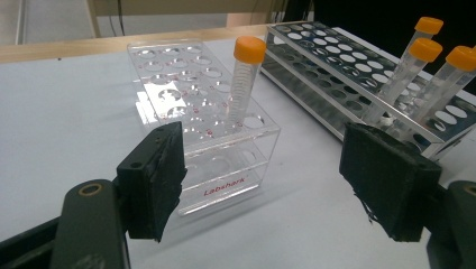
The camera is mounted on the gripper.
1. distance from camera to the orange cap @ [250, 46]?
155 mm.
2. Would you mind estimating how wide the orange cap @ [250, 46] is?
20 mm.
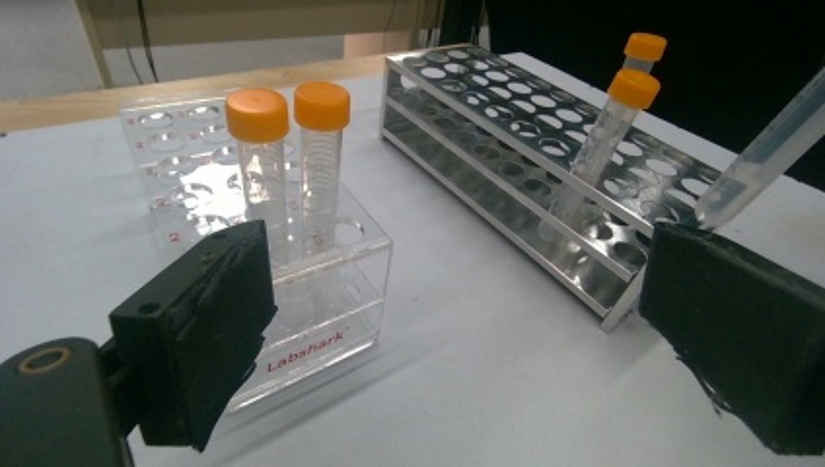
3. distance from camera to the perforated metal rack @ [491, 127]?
266 mm.
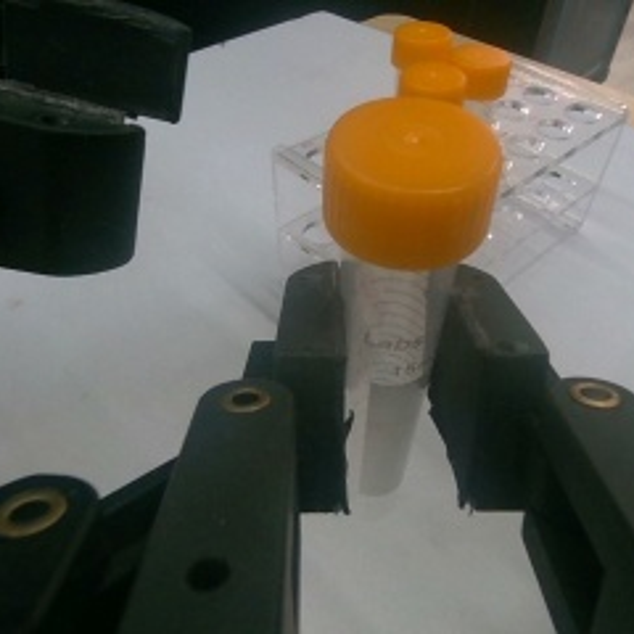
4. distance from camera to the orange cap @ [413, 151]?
59 mm.
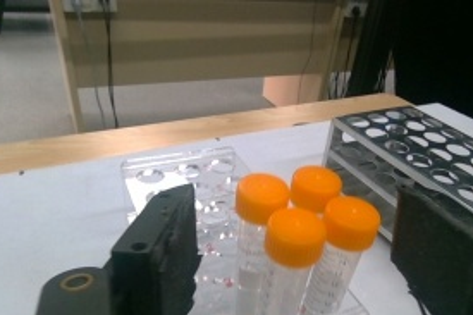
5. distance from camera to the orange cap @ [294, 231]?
125 mm.
